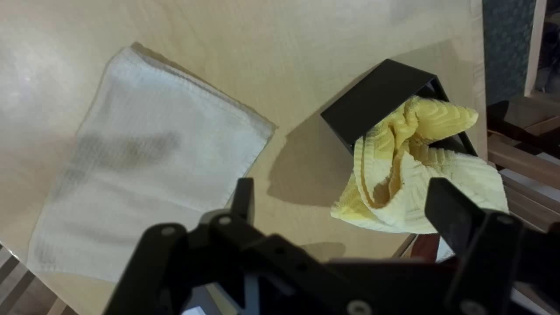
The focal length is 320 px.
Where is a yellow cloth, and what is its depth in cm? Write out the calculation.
Pixel: (419, 188)
Opposite edges: (393, 111), (426, 233)
Span in pixels = √((426 − 393)² + (233 − 111)²) = 126 px
Physical span ≈ 14.1 cm
Depth = focal length × physical span / span in pixels = 320 × 14.1 / 126 = 35.8 cm
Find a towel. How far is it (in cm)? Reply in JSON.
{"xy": [145, 171], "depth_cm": 44.2}
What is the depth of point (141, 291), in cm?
8.2
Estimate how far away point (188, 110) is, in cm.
41.6
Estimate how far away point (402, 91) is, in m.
0.365
